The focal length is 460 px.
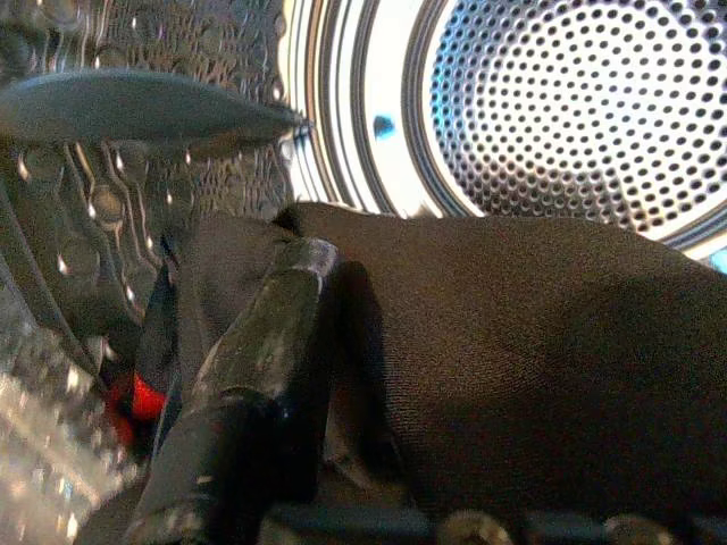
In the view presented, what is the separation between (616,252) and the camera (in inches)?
3.83

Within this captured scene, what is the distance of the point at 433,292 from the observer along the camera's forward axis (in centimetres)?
8.9

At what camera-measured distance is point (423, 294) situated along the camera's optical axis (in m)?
0.088

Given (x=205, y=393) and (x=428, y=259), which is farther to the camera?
(x=428, y=259)

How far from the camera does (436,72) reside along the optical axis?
0.494 metres

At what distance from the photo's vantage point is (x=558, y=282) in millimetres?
93

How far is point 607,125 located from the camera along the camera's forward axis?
1.464 feet

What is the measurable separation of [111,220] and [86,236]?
0.068 ft

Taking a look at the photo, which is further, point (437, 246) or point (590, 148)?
point (590, 148)

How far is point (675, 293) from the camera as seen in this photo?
0.088 metres

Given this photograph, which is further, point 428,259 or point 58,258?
point 58,258

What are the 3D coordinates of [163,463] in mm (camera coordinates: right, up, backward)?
(-22, -22, -49)

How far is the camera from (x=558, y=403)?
0.084m

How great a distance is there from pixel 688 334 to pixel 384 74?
474 millimetres

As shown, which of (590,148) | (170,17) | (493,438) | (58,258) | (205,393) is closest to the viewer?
(205,393)

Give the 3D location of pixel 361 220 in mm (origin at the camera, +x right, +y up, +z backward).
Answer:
(0, 12, -126)

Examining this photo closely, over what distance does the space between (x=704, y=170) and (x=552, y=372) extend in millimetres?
455

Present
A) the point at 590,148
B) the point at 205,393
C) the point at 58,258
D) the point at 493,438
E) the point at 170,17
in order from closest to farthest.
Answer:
the point at 205,393
the point at 493,438
the point at 58,258
the point at 170,17
the point at 590,148

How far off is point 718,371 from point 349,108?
0.473 m

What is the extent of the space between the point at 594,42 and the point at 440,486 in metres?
0.478

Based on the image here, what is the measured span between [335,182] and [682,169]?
1.144ft

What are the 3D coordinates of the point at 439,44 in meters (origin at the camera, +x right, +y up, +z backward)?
(0.081, 0.234, -0.485)

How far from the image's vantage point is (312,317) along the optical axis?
64mm
